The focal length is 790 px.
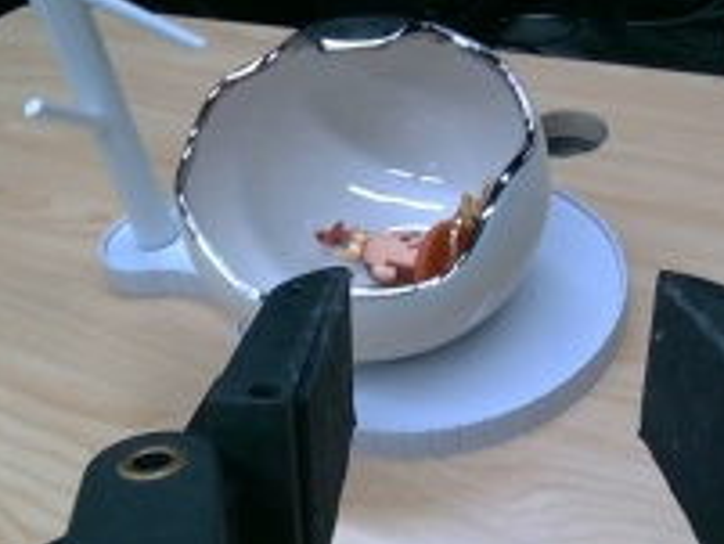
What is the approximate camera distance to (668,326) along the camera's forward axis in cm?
9.4

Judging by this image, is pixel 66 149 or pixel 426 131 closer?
pixel 426 131

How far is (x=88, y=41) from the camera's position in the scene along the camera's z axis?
33.4 centimetres

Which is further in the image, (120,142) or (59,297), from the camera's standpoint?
(59,297)

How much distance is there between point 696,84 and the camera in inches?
17.64

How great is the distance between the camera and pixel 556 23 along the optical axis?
1.962 metres

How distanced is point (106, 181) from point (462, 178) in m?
0.246

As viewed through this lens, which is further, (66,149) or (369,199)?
(66,149)

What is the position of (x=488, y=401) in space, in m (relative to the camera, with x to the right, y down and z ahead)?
(0.046, 0.047, 0.279)

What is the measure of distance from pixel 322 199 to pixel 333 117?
36 millimetres

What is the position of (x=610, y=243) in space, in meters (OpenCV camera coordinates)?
(0.109, -0.013, 0.335)

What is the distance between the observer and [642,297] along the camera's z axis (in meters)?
0.325

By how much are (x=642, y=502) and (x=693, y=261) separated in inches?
5.09

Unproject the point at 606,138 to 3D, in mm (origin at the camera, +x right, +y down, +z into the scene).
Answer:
(135, -73, 421)

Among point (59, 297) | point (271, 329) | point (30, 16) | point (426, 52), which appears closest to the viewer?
point (271, 329)

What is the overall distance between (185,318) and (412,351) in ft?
0.450

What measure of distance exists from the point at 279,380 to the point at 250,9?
67.82 inches

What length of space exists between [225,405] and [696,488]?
0.054m

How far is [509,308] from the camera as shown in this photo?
1.039 feet

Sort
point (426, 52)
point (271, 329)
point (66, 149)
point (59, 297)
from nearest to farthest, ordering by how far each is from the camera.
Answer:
1. point (271, 329)
2. point (426, 52)
3. point (59, 297)
4. point (66, 149)

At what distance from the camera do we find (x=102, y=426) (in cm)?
32.7

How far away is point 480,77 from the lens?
297mm

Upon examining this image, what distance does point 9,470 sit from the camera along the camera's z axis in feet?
1.048
